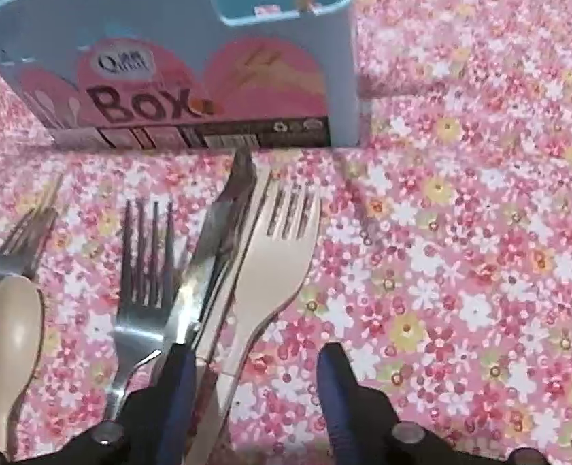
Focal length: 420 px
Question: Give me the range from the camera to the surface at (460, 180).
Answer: Its depth is about 6.5 inches.

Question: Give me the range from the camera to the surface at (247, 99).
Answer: Its depth is about 6.8 inches.

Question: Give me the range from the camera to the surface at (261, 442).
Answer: Its depth is about 4.9 inches.

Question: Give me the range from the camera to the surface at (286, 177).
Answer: Its depth is about 7.1 inches.

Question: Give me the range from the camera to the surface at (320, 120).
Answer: Its depth is about 7.1 inches.

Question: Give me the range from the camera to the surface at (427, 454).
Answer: Its depth is about 2.8 inches.

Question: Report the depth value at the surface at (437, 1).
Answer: 9.7 inches, roughly.

